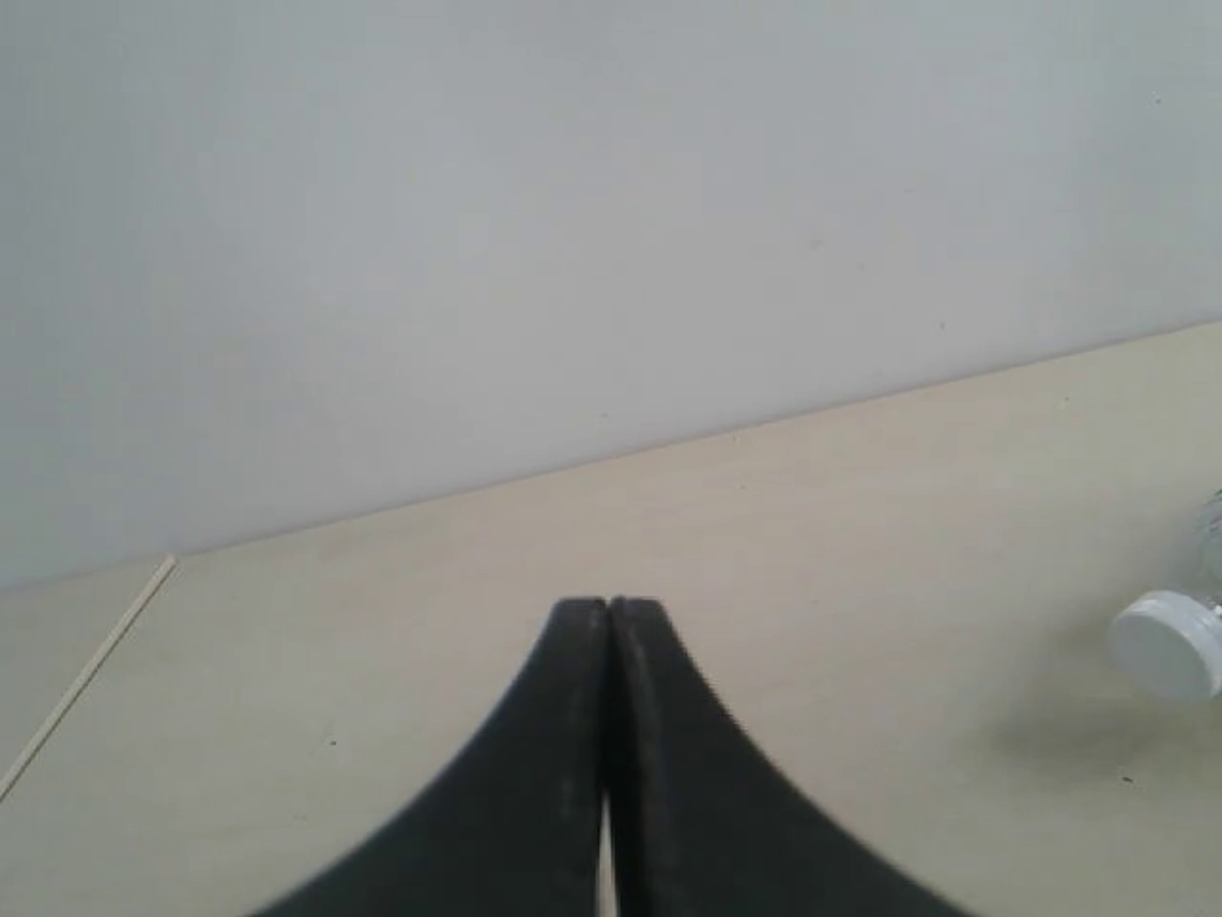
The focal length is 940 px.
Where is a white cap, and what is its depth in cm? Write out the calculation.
Location: (1165, 639)
Edges: (1164, 591), (1164, 696)
Size in the image = 696 - 591 = 105 px
Physical size ~ 3.7 cm
Depth = focal length * physical size / size in the image = 940 * 3.7 / 105 = 33.1 cm
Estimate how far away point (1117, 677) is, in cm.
38.6
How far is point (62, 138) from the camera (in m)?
0.571
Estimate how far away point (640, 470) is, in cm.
66.3
